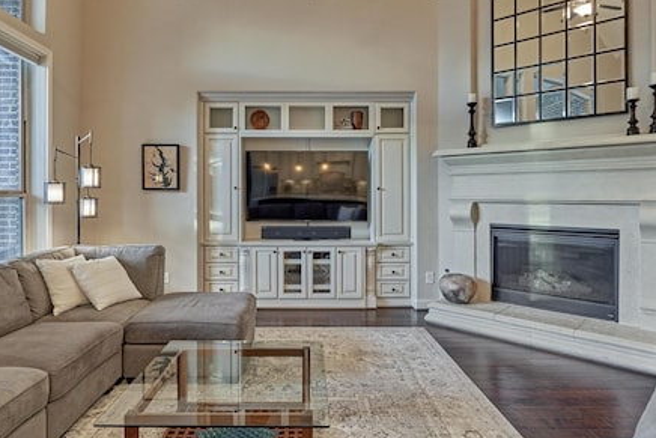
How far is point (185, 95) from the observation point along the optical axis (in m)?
4.96

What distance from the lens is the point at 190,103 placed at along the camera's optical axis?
4964 millimetres

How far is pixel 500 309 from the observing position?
4434 millimetres

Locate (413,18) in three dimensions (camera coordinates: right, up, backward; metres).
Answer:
(0.92, 2.19, -5.00)

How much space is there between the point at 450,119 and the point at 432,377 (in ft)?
8.99

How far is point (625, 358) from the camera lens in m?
3.57

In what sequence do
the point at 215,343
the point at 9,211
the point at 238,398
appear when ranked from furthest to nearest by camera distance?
the point at 9,211, the point at 215,343, the point at 238,398

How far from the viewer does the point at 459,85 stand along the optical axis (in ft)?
15.9

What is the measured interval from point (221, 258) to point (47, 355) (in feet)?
9.36

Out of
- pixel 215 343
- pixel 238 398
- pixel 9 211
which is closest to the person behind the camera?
pixel 238 398

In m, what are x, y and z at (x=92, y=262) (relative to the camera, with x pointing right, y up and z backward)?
(-1.76, -0.32, -3.41)

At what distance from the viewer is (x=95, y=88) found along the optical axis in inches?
192

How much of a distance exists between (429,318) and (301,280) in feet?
4.61

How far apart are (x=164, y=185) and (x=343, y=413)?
128 inches

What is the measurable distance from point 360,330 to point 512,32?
3.20 metres

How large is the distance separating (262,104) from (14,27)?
241 cm

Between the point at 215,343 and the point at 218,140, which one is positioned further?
the point at 218,140

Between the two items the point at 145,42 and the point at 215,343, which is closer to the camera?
the point at 215,343

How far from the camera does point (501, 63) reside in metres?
4.57

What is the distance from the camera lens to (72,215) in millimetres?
4706

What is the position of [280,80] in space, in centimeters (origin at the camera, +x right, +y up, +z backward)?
(-53, 152, -500)

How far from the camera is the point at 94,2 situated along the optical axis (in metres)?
4.83

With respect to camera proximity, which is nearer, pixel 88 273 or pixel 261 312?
pixel 88 273
